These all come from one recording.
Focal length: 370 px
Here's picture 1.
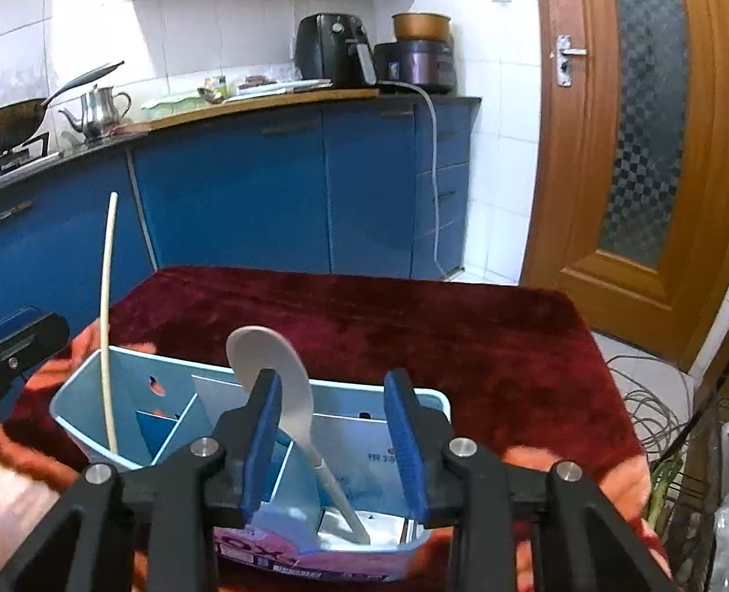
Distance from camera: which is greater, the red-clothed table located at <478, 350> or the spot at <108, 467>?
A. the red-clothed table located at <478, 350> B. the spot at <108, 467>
A.
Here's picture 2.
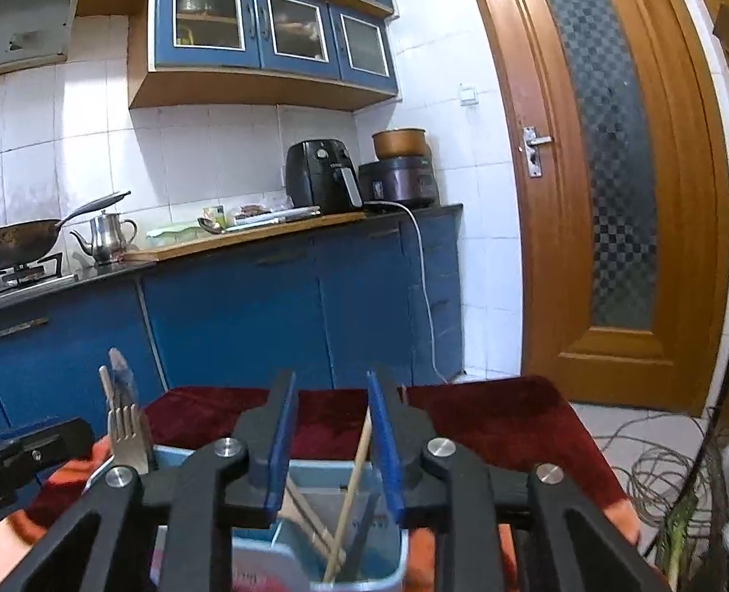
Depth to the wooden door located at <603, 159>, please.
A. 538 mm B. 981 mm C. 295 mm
B.
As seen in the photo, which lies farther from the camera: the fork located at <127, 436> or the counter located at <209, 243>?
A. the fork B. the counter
B.
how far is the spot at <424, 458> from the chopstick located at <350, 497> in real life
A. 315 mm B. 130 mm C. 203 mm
B.
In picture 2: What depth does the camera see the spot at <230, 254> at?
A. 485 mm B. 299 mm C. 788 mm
C.
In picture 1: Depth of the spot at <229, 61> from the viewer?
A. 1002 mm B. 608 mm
A.
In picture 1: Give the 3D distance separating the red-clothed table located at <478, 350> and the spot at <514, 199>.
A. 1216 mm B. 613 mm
A.
